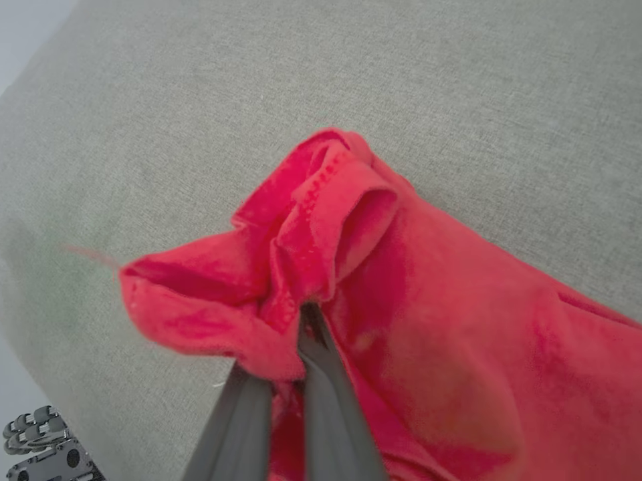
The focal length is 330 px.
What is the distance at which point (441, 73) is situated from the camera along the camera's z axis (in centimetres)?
22.9

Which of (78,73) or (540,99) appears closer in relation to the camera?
(540,99)

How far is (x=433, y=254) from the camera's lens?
15.8 centimetres

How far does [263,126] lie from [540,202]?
18.1 centimetres

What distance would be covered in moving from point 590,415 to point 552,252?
73mm

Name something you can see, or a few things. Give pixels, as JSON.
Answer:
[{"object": "red cloth", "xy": [325, 266]}]

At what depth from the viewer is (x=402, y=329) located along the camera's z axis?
0.148 meters

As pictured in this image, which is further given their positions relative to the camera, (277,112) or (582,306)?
(277,112)

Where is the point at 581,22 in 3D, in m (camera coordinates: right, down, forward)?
(0.163, -0.137, 0.226)

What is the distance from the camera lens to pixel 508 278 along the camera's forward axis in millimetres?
156

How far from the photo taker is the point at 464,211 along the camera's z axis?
0.617 ft

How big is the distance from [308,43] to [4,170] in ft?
1.212

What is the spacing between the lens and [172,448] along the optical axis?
18.8cm

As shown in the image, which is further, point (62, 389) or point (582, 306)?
point (62, 389)

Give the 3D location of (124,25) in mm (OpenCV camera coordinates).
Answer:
(-229, -252, 375)

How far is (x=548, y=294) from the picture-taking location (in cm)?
15.4

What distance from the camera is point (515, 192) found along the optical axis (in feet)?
0.610

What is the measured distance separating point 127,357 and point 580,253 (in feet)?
0.919
